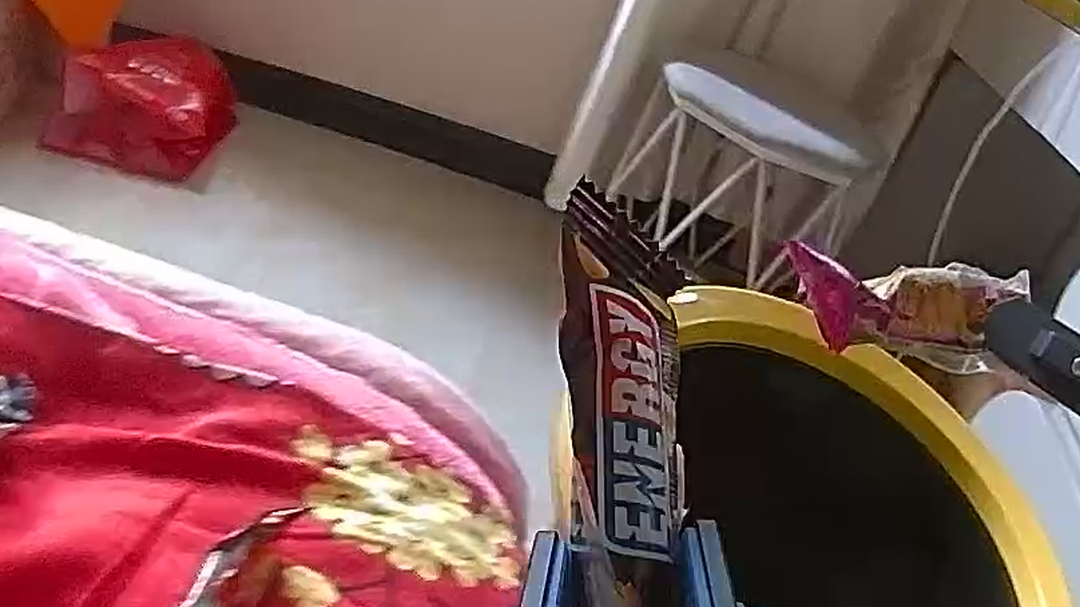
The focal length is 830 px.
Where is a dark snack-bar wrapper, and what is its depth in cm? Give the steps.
Pixel: (616, 282)
Endpoints: (572, 433), (675, 436)
Apparent span = √((675 - 572)² + (436 - 433)²) = 103 px
Actual span ≈ 1.5 cm
Distance = focal length · actual span / apparent span = 830 · 1.5 / 103 = 12.1 cm
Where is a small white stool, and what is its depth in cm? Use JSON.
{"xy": [765, 114], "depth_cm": 101.8}
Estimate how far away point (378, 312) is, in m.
1.154
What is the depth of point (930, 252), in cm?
139.5
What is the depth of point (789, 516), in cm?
46.1
